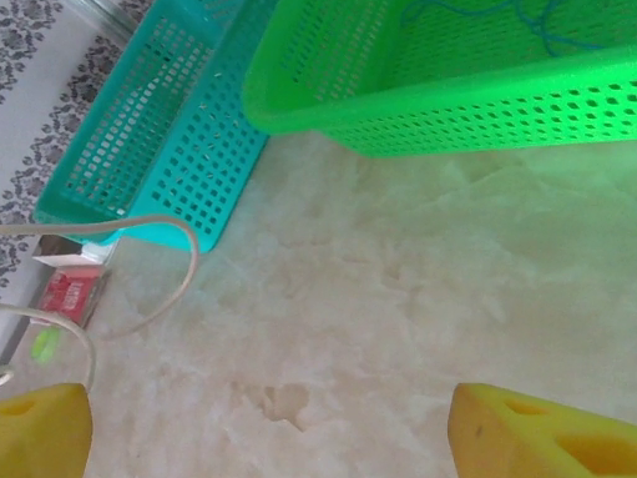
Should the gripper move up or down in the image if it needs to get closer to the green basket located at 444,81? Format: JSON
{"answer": "up"}
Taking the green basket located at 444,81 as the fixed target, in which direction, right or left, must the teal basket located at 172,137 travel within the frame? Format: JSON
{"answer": "right"}
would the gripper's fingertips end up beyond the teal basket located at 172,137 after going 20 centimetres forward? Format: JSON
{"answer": false}
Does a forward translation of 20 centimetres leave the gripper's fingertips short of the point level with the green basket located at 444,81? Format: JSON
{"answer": false}
